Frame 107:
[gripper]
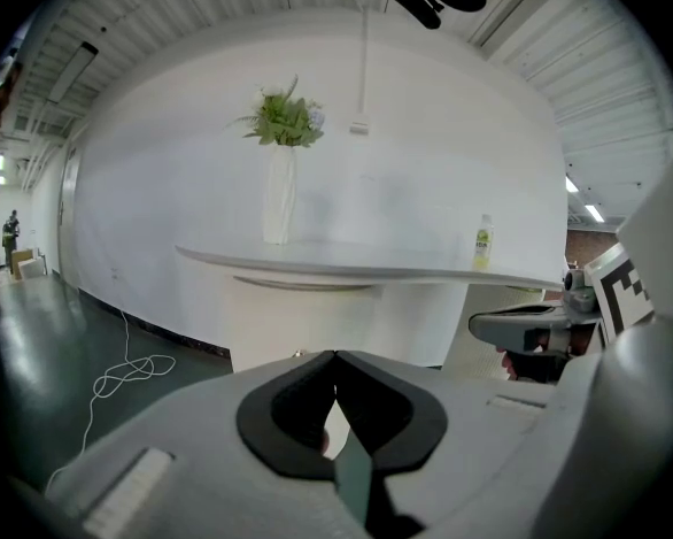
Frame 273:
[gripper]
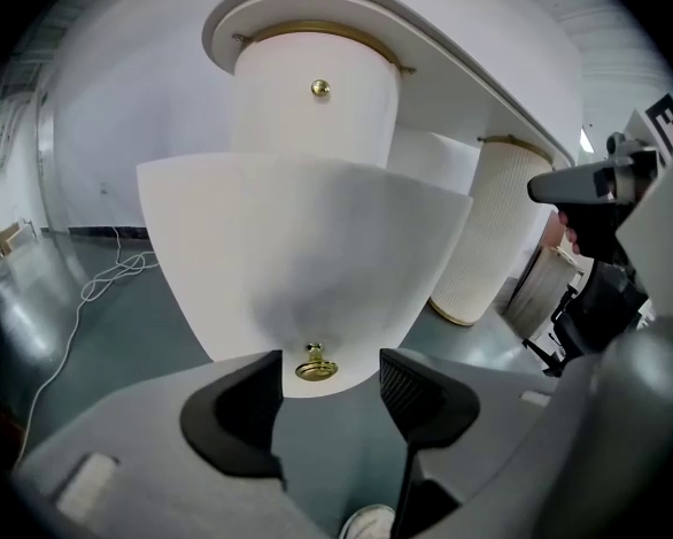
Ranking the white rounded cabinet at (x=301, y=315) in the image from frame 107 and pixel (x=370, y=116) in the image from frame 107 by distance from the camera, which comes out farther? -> Pixel (x=370, y=116) in the image from frame 107.
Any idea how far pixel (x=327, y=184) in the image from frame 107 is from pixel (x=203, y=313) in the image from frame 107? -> Approx. 95.5 cm.
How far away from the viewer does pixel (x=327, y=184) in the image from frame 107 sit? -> Approx. 73.5 cm.
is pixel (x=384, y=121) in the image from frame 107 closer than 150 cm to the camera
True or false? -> True.
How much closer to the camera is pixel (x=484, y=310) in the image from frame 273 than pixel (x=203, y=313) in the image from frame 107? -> 19.1 cm.
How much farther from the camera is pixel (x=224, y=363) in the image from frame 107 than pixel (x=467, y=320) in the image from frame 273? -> 19.1 cm.
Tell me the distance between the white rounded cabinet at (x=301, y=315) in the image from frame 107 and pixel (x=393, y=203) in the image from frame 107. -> Approx. 69.9 cm.
